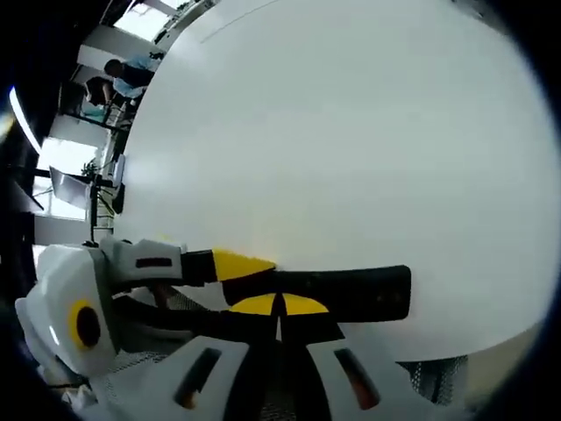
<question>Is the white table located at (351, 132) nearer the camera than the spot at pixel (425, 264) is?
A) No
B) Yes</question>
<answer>A</answer>
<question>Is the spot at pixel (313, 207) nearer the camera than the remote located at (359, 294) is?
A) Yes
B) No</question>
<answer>B</answer>
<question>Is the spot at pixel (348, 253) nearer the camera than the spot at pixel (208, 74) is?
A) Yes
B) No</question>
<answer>A</answer>
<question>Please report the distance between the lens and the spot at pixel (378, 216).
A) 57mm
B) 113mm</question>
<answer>B</answer>
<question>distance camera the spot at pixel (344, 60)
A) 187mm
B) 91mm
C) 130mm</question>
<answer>C</answer>
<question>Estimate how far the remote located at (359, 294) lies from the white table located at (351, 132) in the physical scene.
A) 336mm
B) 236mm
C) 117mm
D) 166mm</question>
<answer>C</answer>
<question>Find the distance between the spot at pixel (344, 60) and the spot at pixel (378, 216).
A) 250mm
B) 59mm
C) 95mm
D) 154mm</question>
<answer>D</answer>
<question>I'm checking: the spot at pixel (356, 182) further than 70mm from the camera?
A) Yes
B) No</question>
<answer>A</answer>
